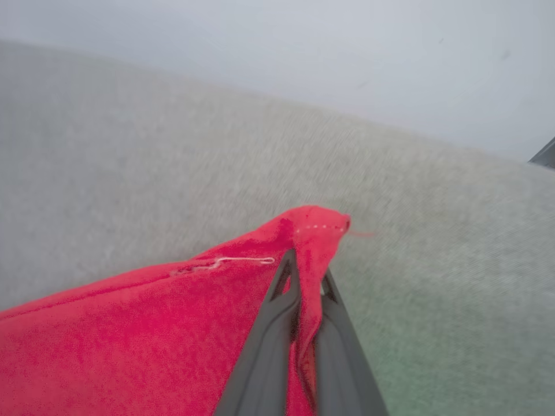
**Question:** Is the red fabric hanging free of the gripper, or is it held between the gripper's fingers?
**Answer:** It is held between the gripper's fingers.

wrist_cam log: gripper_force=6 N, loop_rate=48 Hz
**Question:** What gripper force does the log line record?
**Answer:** 6 N

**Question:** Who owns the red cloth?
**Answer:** The photo can't tell us who owns the red cloth.

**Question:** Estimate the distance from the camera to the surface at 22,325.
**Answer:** 143 millimeters.

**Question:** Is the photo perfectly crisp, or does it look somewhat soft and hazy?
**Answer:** It looks somewhat soft and hazy.

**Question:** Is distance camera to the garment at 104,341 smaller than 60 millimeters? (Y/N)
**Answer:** N.

